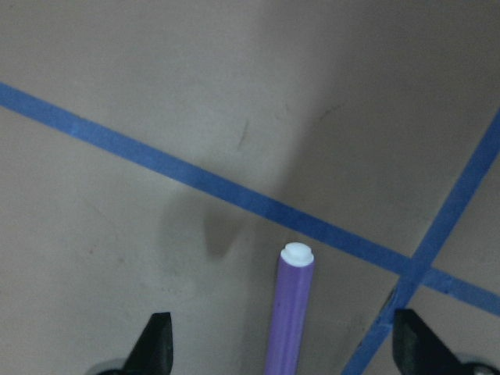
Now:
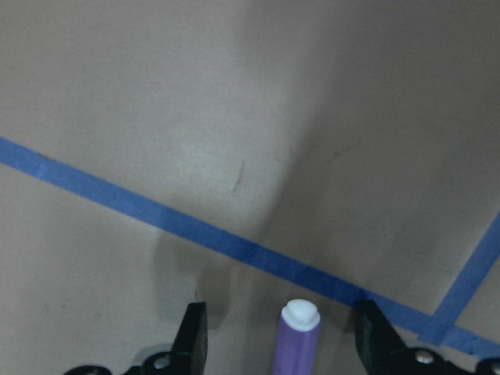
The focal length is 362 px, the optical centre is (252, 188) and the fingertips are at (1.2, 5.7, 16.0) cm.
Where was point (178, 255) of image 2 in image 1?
[191, 203]
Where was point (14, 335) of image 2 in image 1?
[47, 279]
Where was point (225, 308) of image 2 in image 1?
[232, 251]
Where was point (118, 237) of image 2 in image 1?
[139, 188]
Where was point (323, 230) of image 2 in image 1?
[317, 181]
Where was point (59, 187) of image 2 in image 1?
[89, 143]
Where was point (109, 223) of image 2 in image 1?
[132, 176]
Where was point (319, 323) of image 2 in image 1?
[313, 261]
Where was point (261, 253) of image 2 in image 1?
[262, 201]
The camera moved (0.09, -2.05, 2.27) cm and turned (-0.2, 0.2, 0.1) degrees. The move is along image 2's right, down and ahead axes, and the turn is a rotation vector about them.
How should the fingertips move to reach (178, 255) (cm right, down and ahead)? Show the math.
Same point in image 1: (191, 203)
Lens distortion: small
Without the rotation = (191, 203) rotated by (0.2, -0.2, -0.1) degrees = (190, 202)
Shift in y = 202 - 255 = -53 px
Pixels from centre = 202 - 188 = 14 px
Depth = (focal length · move down - pixels from centre · move ahead) / shift = (362 · (-2.05) - 14 · 2.27) / (-53) = (-742.1 - 31.78) / (-53) = -773.88 / (-53) = 14.6 cm
Right of the camera = (x - centre x) · depth / focal length = (178 - 252) · 14.6 / 362 = -3.0 cm
Down from the camera = (y - centre y) · depth / focal length = (255 - 188) · 14.6 / 362 = 2.7 cm
Offset = (right, down, depth) - fingertips = (-3.0, 2.7, 14.6) - (1.2, 5.7, 16.0) = (-4.2, -3.0, -1.4) cm
Would the fingertips close on that exact spot? no
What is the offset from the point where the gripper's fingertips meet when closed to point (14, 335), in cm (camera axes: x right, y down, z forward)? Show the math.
Same point in image 1: (47, 279)
Lens distortion: small
Without the rotation = (47, 279) rotated by (0.2, -0.2, -0.1) degrees = (46, 278)
Shift in y = 278 - 335 = -57 px
Pixels from centre = 278 - 188 = 90 px
Depth = (focal length · move down - pixels from centre · move ahead) / shift = (362 · (-2.05) - 90 · 2.27) / (-57) = (-742.1 - 204.3) / (-57) = -946.4 / (-57) = 16.6 cm
Right of the camera = (x - centre x) · depth / focal length = (14 - 252) · 16.6 / 362 = -10.9 cm
Down from the camera = (y - centre y) · depth / focal length = (335 - 188) · 16.6 / 362 = 6.7 cm
Offset = (right, down, depth) - fingertips = (-10.9, 6.7, 16.6) - (1.2, 5.7, 16.0) = (-12.1, 1.0, 0.6) cm
Would the fingertips close on that exact spot? no
